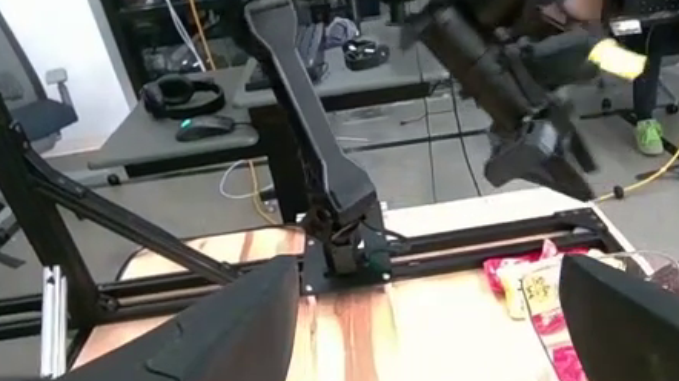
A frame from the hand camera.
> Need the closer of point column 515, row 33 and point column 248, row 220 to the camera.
Point column 515, row 33.
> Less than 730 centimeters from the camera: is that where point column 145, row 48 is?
Yes.
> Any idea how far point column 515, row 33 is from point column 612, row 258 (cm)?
About 40.5 centimeters.
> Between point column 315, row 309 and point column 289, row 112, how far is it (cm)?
About 26.4 centimeters.
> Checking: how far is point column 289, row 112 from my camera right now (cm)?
About 61.1 centimeters.
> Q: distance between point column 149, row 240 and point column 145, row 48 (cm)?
About 321.4 centimeters.
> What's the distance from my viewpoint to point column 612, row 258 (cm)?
About 63.1 centimeters.
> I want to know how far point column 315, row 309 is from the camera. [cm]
About 67.7 centimeters.
